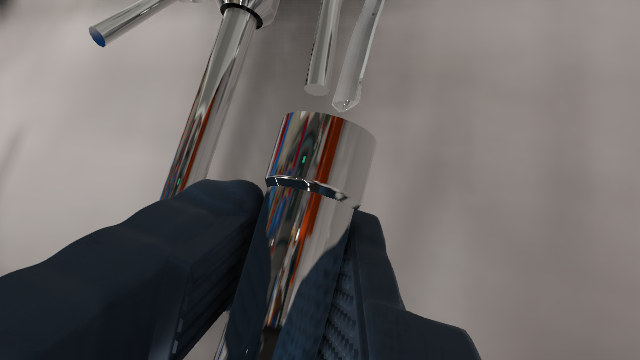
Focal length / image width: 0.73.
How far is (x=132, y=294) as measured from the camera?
0.08m

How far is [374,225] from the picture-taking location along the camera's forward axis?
129 millimetres

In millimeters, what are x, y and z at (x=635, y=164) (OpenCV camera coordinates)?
(158, -8, 237)

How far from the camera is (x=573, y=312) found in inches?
8.97

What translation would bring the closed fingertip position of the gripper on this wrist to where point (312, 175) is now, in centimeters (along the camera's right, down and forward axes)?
(-0.5, -2.3, -3.4)

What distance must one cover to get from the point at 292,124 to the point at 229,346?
53 mm

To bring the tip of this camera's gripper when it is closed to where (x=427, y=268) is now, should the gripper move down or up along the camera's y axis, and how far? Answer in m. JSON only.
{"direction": "down", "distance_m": 0.027}

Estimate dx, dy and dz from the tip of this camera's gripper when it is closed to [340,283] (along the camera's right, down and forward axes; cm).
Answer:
(0.2, 0.2, -3.3)

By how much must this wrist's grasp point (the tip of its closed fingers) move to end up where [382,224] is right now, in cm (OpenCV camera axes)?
(3.5, 0.4, 14.2)

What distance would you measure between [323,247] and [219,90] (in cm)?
21.2

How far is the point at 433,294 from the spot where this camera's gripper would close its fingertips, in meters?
0.14

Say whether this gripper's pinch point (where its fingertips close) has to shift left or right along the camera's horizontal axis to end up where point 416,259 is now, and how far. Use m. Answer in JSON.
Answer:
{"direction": "right", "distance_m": 0.052}

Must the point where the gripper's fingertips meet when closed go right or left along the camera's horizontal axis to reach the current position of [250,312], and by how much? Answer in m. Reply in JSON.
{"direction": "left", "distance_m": 0.018}

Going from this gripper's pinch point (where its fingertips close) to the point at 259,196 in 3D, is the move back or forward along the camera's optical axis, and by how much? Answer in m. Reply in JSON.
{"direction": "back", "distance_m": 0.022}

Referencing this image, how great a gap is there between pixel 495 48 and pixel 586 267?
0.455ft

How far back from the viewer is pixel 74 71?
48.4cm

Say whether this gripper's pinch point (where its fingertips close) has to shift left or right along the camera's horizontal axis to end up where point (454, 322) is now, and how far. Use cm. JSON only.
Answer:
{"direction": "right", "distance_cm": 6.8}

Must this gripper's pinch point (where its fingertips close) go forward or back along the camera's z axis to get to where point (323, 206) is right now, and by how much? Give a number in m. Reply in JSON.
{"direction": "back", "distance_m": 0.034}

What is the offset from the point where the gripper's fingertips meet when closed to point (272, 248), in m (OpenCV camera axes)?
(-0.014, -0.007, -0.035)

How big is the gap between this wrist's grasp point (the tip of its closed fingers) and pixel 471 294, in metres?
0.14
